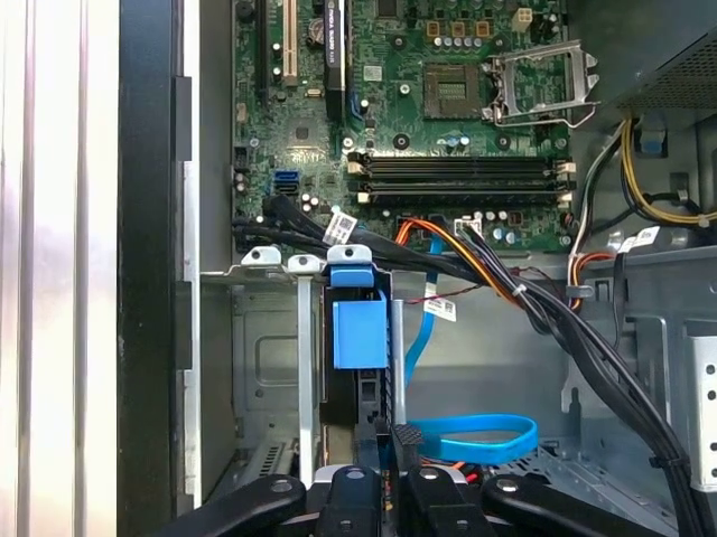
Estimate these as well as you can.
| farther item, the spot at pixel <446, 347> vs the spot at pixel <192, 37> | the spot at pixel <446, 347> |
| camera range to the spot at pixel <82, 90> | 33.2 cm |
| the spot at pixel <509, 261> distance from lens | 32.9 cm |
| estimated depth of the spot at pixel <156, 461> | 15.1 cm |
